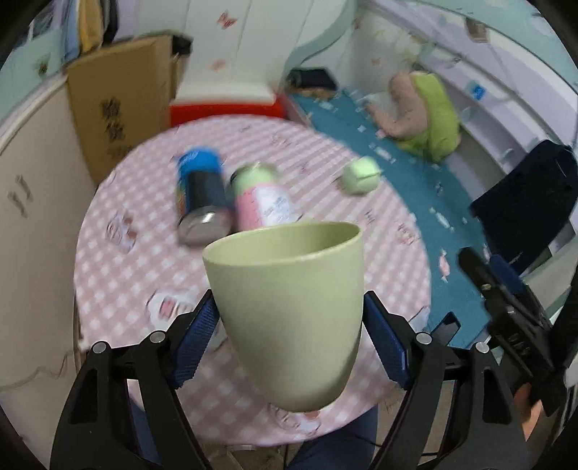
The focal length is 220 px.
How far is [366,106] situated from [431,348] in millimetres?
1769

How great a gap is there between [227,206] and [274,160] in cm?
18.8

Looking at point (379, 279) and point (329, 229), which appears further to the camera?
point (379, 279)

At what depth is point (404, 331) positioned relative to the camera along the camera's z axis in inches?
3.00

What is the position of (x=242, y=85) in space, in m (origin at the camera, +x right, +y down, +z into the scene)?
(-0.327, -1.057, 1.297)

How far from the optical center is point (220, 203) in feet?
0.724

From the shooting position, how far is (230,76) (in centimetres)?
127.8

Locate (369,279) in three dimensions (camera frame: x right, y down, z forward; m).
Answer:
(0.110, 0.061, 0.291)

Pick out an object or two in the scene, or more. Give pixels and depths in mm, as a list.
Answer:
- pale green cup (289,300): 81 mm
- round pink checked table (325,173): 395 mm

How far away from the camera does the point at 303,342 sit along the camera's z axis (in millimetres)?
85

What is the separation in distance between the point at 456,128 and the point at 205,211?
1.704 m

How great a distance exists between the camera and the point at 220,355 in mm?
194

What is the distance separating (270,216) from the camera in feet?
0.735

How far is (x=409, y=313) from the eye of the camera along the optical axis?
275 millimetres

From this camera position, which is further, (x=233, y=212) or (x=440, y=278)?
(x=440, y=278)

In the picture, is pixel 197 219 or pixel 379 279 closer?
pixel 197 219

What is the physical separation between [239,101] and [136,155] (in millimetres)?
1094

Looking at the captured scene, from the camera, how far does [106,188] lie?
25.7 cm
